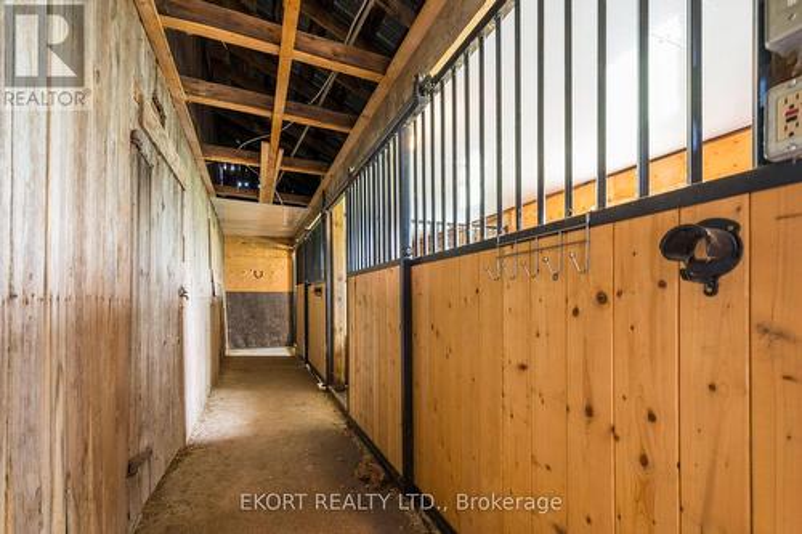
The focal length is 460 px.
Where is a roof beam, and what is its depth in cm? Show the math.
Pixel: (263, 105)
Edge pixels: (183, 87), (353, 124)
Apparent size = √((353 − 183)² + (124 − 87)²) = 174 px
Actual size ≈ 133.2 cm
Depth = focal length × actual size ÷ apparent size = 460 × 133.2 ÷ 174 = 352.1 cm
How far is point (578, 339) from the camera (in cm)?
159.3
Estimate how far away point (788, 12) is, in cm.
115.3
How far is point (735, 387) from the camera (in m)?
1.235
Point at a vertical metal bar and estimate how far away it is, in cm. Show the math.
Pixel: (406, 323)
Edge pixels: (403, 127), (406, 489)
Apparent size = √((406 − 403)² + (489 − 127)²) = 362 px
Actual size ≈ 213.9 cm
Depth = focal length × actual size ÷ apparent size = 460 × 213.9 ÷ 362 = 271.8 cm
